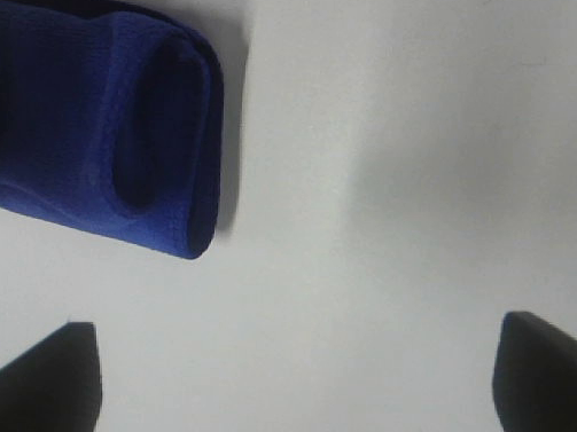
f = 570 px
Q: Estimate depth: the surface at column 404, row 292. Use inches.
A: 7.7 in
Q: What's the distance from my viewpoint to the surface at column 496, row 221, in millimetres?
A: 179 mm
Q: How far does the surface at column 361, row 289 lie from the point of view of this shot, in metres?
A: 0.201 m
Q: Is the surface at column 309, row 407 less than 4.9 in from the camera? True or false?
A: False
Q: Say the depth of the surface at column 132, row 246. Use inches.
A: 9.2 in
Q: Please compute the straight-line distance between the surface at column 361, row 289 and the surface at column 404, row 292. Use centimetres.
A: 1.5 cm
